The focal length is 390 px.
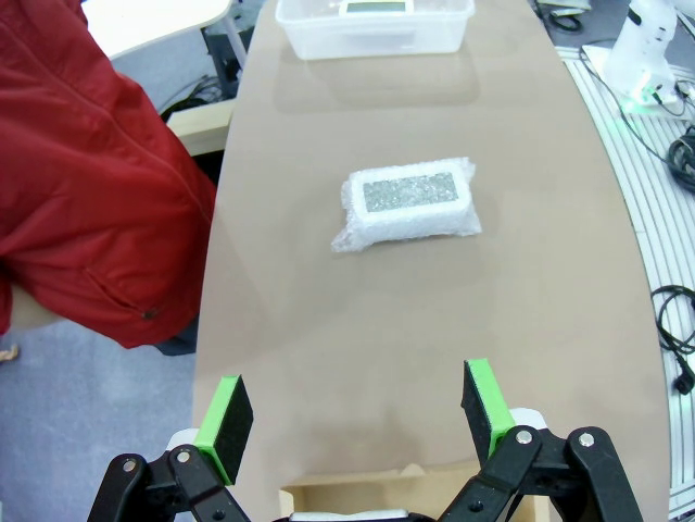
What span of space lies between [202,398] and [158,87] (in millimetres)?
2287

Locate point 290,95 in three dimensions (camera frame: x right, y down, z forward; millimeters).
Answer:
(-101, -287, 609)

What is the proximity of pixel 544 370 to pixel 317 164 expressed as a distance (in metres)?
0.40

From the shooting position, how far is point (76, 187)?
15.13 inches

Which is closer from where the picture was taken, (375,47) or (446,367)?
(446,367)

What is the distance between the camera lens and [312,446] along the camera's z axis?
0.41 m

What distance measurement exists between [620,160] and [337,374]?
69.6 cm

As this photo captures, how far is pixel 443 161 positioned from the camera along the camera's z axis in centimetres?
46.5

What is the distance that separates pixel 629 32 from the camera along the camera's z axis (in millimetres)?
585

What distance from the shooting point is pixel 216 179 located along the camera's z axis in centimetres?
157.5

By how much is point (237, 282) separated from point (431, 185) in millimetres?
271

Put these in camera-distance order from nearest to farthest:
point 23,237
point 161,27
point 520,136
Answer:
point 23,237 < point 520,136 < point 161,27

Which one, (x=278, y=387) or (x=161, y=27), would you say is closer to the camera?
(x=278, y=387)

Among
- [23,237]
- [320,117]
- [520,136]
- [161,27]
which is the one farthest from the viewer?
[161,27]

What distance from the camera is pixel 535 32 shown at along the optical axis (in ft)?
2.06

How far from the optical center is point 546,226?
47.6cm

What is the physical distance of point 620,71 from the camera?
26.72 inches

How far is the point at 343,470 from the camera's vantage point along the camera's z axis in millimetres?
396

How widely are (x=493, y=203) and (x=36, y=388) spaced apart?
2.11 m

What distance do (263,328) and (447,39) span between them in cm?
54.2

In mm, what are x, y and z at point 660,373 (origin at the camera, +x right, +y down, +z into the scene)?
(400, 137, 384)

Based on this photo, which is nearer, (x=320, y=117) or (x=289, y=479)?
(x=289, y=479)

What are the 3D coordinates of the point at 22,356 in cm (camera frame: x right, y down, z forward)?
(-173.1, 46.5, 151.5)
